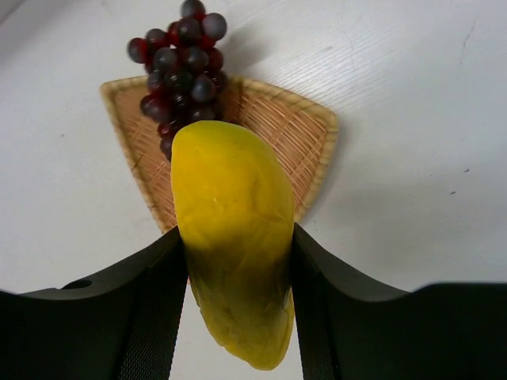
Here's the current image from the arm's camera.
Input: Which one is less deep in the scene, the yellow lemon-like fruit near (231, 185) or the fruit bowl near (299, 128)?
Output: That would be the yellow lemon-like fruit.
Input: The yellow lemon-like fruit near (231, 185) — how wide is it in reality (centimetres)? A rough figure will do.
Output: roughly 4 centimetres
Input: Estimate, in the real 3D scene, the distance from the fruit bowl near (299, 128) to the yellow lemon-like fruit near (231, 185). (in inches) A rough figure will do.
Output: About 7 inches apart.
